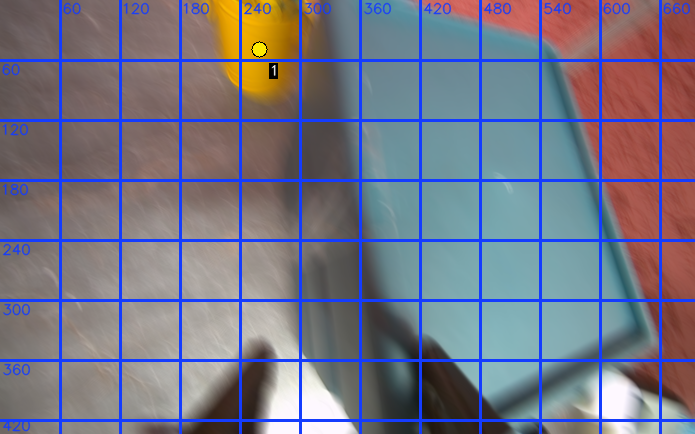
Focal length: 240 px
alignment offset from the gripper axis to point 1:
Left by 9 cm and up by 12 cm.
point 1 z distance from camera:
27 cm.
